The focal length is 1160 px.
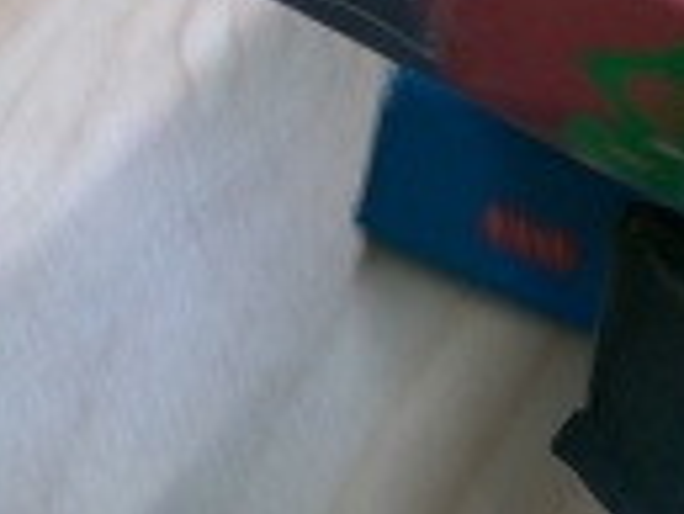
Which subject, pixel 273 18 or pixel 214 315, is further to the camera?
pixel 273 18

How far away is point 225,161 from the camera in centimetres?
15.2

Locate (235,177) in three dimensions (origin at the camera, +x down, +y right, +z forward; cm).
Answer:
(-1.0, -1.4, 15.0)

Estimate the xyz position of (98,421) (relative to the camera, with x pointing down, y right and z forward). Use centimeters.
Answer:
(1.9, -2.9, 13.1)

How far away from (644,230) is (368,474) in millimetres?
47

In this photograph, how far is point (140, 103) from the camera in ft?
0.51

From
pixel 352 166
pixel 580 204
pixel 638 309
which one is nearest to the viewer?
pixel 638 309

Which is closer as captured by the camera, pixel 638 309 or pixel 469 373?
pixel 638 309

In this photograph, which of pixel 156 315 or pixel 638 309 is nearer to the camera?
pixel 638 309

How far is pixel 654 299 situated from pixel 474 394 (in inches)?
1.67

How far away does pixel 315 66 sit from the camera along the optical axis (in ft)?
0.53

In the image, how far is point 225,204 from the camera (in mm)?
148

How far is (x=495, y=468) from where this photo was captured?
5.16 inches

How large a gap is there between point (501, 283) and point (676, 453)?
0.146 feet

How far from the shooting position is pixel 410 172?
0.13m

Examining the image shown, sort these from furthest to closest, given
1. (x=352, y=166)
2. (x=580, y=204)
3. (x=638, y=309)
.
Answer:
1. (x=352, y=166)
2. (x=580, y=204)
3. (x=638, y=309)

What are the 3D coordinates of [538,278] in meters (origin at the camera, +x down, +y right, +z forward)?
(0.003, 0.021, 0.133)

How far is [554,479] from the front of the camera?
13.1cm

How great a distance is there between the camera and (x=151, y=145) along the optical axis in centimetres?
15.3

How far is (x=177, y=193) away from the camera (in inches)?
5.85

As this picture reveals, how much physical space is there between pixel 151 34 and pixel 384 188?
1.98 inches

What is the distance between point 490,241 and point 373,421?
24mm

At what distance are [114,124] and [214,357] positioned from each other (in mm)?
38
